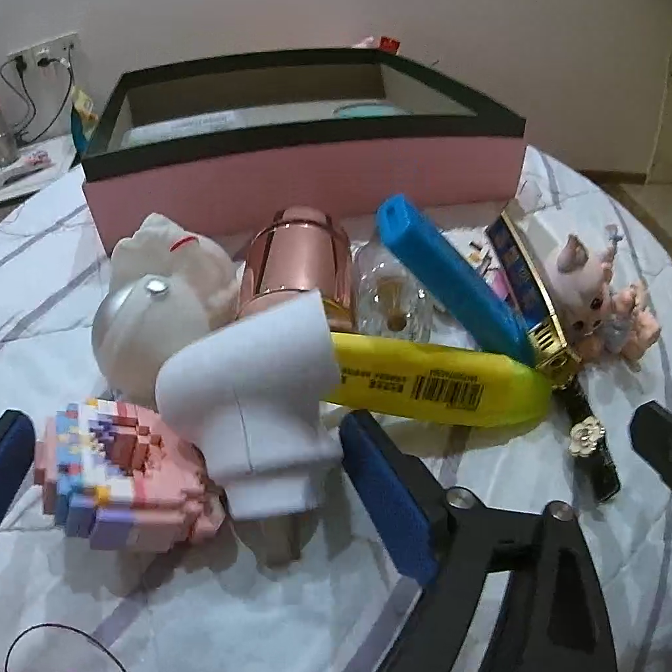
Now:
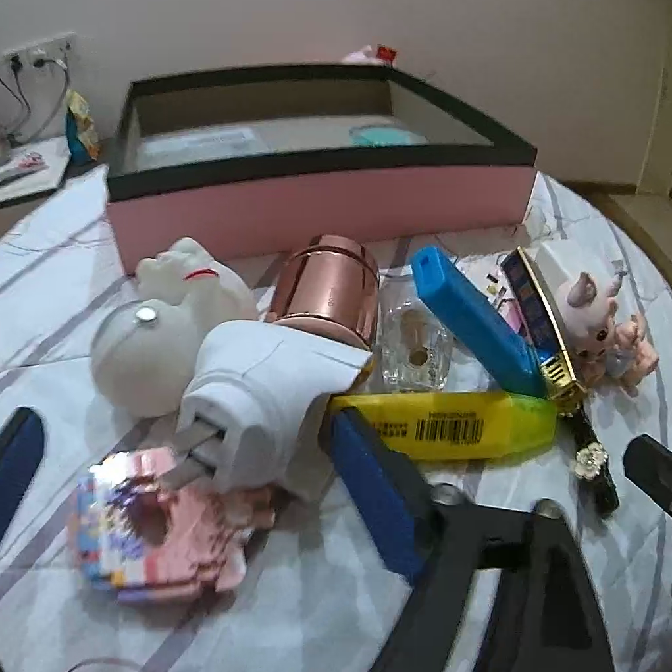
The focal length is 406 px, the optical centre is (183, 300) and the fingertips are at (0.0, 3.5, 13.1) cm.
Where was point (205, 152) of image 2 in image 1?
[183, 132]
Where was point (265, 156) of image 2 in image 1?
[239, 130]
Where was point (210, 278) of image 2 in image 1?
[185, 252]
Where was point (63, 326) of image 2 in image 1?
[43, 303]
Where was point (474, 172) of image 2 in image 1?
[458, 143]
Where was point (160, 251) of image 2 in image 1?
[135, 230]
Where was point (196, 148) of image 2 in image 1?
[177, 130]
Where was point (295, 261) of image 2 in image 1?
[264, 236]
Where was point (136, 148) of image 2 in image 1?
[123, 134]
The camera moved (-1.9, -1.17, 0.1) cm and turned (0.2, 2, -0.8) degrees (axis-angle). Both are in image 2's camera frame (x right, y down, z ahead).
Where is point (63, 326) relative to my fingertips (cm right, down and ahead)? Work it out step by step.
Same point in image 1: (43, 303)
Lens distortion: too large to triangulate
Estimated depth ≈ 19.9 cm
Right of the camera ≈ -6.1 cm
Down from the camera ≈ 1.3 cm
From the fingertips = (right, down, depth) − fingertips = (-6.1, 1.3, 19.9) − (0.0, 3.5, 13.1) = (-6.1, -2.2, 6.8) cm
Between the fingers? no
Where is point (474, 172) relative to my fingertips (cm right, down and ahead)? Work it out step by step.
Same point in image 1: (458, 143)
Lens distortion: too large to triangulate
Estimated depth ≈ 18.5 cm
Right of the camera ≈ 17.2 cm
Down from the camera ≈ -7.6 cm
From the fingertips = (right, down, depth) − fingertips = (17.2, -7.6, 18.5) − (0.0, 3.5, 13.1) = (17.2, -11.1, 5.4) cm
Between the fingers? no
